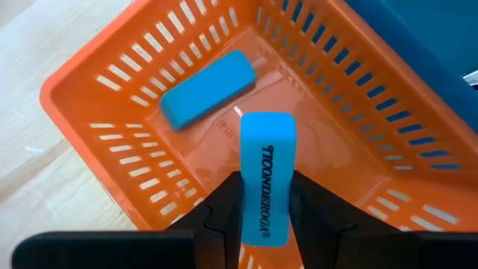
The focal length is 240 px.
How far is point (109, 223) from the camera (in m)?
0.150
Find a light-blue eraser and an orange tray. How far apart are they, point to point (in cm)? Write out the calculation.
Light-blue eraser: at (267, 127), depth ≈ 8.4 cm
Orange tray: at (393, 158), depth ≈ 12.6 cm
Gap across the image ≈ 7.3 cm
Depth gap = 12.6 - 8.4 = 4.2 cm
Straight-line distance = √(gap across the image² + depth gap²) = √(7.3² + 4.2²) = 8.4 cm
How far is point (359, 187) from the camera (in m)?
0.141
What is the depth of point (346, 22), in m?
0.086
